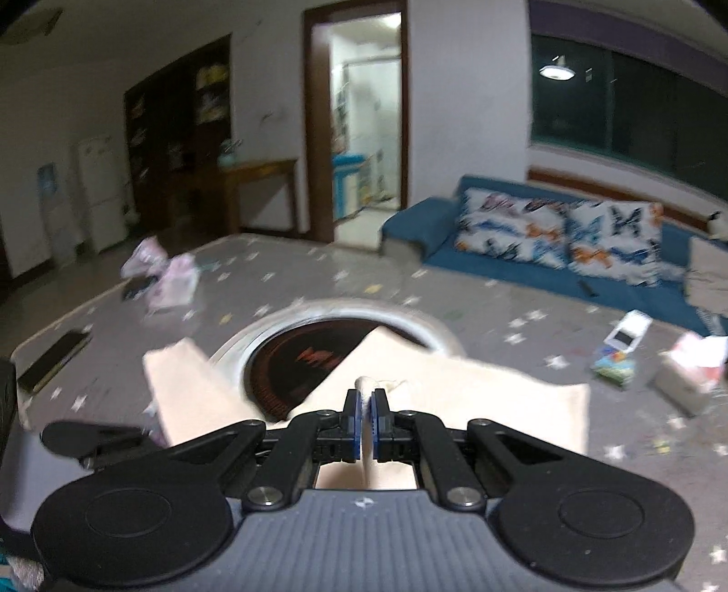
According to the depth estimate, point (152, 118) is 2.97m from the camera.
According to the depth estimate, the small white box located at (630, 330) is 0.42m from the camera.
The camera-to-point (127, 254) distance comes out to 3.05m.
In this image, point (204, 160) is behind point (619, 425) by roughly 2.65m.
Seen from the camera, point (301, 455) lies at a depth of 0.08m.
